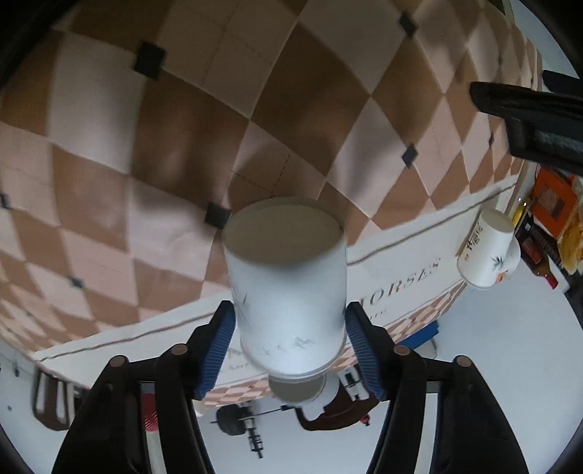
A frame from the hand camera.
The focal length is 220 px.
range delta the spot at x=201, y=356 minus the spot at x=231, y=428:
-1330mm
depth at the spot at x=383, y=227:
134mm
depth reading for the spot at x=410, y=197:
122mm
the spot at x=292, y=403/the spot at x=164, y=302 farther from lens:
the spot at x=292, y=403
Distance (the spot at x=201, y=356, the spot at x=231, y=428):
2051mm
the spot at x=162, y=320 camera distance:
128mm
